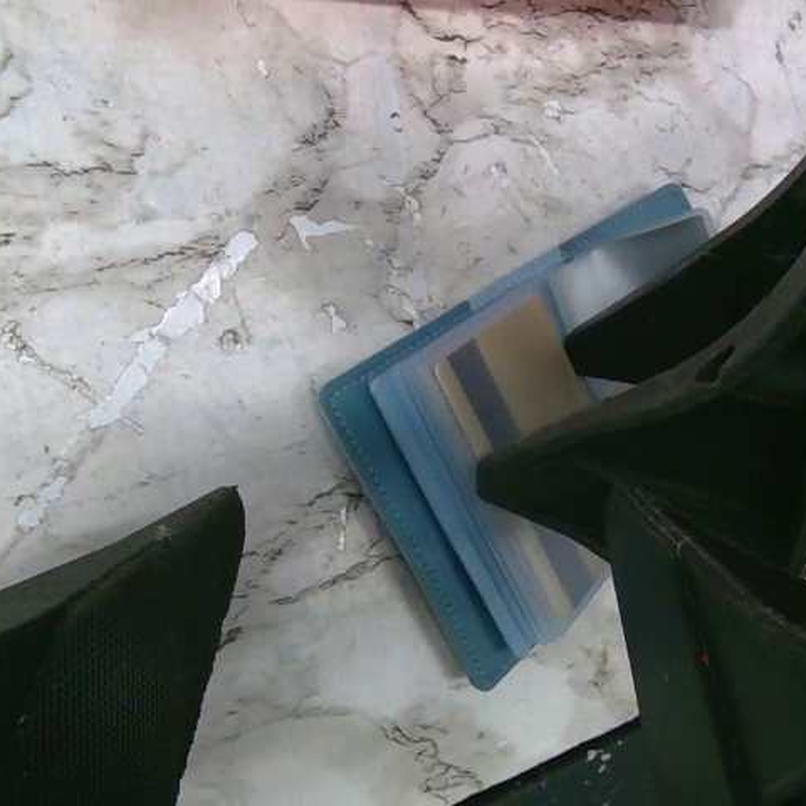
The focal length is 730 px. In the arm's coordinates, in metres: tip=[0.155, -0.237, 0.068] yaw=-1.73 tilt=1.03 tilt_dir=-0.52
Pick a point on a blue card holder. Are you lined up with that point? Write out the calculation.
Blue card holder: at (481, 647)
Going straight down, the gripper lands at: (320, 489)
Offset right in the picture ≈ 0.044 m
Offset up in the picture ≈ -0.047 m
Picture right, in the arm's axes = (cos(yaw), sin(yaw)) = (cos(-1.73), sin(-1.73)) = (-0.159, -0.987)
Picture up, in the arm's axes = (-sin(yaw), cos(yaw)) = (0.987, -0.159)
Move = offset right · picture right + offset up · picture up = 0.044 · (-0.159, -0.987) + (-0.047) · (0.987, -0.159) = (-0.053, -0.036) m
Target = tip + move = (0.155, -0.237) + (-0.053, -0.036) = (0.102, -0.273) m
Length of the move = √((-0.053)² + (-0.036)²) = 0.064 m
Lined up (within 0.02 m)? 0.064 ≥ 0.02, so no
